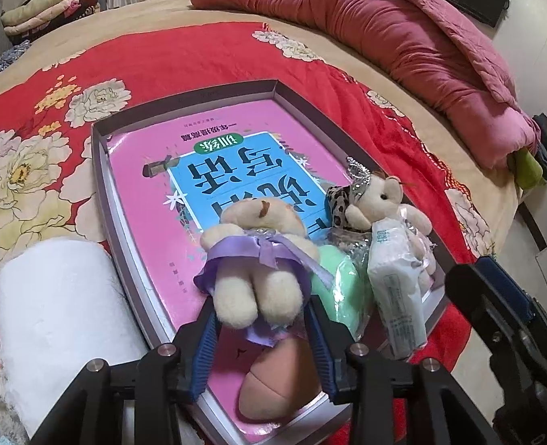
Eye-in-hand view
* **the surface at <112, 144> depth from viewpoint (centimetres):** 19.9
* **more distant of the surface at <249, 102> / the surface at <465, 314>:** surface at <249, 102>
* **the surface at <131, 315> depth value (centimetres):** 11.1
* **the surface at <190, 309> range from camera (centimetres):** 14.5
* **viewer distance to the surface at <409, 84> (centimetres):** 47.2
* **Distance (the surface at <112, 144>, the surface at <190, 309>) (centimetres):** 17.8
